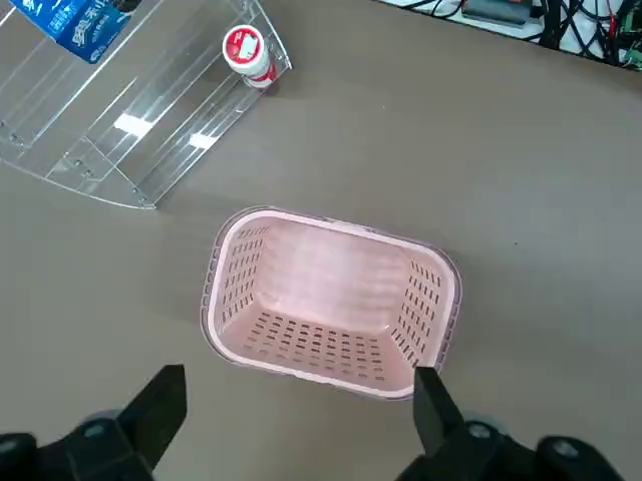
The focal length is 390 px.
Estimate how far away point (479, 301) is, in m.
0.637
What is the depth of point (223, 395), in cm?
66.8
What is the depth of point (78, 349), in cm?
66.5
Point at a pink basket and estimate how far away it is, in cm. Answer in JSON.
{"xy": [342, 305], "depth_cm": 63.7}
